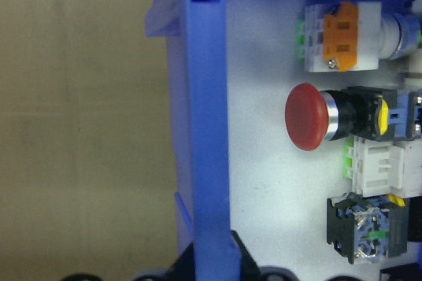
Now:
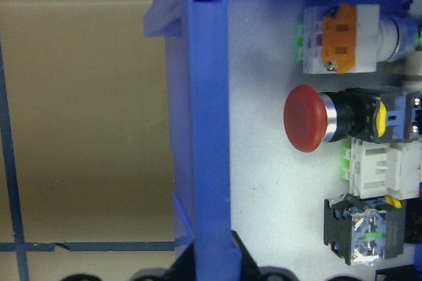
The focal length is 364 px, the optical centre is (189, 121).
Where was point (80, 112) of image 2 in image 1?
out of view
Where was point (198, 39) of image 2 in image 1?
moved
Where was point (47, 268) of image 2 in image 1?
out of view
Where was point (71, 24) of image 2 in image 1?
out of view
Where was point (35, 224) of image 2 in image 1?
out of view
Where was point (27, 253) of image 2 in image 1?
out of view
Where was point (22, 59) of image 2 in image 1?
out of view
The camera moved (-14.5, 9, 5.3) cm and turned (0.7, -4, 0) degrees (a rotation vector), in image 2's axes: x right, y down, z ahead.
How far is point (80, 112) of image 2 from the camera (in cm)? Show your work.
Match in image 1: out of view, so can't triangulate
Depth by eye ≈ 34.0 cm
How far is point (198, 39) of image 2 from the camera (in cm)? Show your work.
Match in image 1: it moved, so can't triangulate
Depth by eye ≈ 9.7 cm
